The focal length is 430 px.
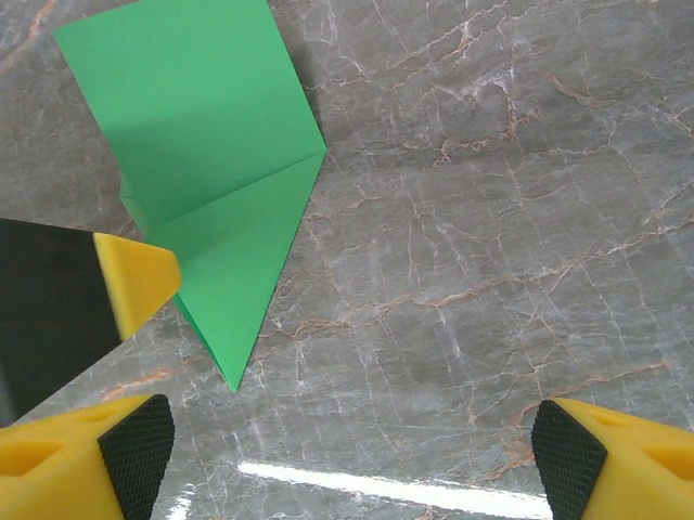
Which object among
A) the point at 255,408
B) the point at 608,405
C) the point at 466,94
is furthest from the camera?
the point at 255,408

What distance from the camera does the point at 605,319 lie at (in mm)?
173

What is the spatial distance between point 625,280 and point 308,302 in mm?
141

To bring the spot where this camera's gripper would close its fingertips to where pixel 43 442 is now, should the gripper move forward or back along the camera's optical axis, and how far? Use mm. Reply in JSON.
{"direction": "back", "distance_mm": 23}

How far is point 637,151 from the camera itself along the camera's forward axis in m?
0.174

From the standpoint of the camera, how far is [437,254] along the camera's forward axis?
19.6 centimetres

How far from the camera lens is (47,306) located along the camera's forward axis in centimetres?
12.2

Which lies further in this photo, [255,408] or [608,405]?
[255,408]

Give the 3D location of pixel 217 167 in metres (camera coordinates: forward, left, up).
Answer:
(0.214, 0.068, 0.045)

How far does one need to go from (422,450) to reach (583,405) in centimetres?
12.4

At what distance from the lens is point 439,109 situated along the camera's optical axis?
7.90 inches

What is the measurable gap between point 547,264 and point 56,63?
1.086 feet

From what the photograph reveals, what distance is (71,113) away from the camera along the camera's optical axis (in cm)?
27.7

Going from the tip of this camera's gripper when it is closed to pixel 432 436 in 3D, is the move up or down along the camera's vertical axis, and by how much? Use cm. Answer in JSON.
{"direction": "down", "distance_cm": 4.6}

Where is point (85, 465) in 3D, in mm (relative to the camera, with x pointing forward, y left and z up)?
(66, 42, -33)

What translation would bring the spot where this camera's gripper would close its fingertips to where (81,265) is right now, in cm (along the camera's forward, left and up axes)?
(3.6, 8.3, 3.2)

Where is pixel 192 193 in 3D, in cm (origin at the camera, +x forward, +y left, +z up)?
(21.6, 8.1, 3.2)

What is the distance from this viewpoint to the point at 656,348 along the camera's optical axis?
167 millimetres

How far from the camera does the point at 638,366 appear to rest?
0.168 m

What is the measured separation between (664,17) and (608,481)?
0.193 meters

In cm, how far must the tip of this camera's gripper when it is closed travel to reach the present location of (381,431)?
11.6

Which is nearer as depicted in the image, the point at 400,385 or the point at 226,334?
the point at 400,385

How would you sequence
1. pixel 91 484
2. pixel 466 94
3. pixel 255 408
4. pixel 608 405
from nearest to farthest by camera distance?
pixel 91 484 < pixel 608 405 < pixel 466 94 < pixel 255 408

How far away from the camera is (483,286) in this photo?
18.9 cm

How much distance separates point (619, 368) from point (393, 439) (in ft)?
0.332

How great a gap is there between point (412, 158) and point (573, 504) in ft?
0.512
